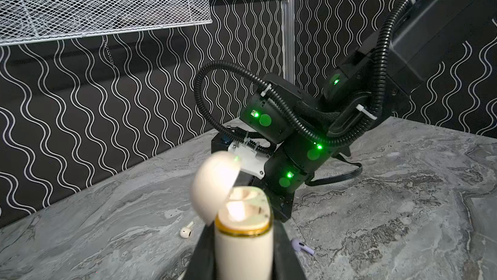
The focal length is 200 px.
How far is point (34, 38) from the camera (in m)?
0.305
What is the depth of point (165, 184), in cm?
46.3
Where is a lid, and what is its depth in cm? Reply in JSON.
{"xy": [206, 185], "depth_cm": 7.2}
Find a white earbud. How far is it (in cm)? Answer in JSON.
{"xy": [186, 231], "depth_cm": 34.7}
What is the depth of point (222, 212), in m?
0.071
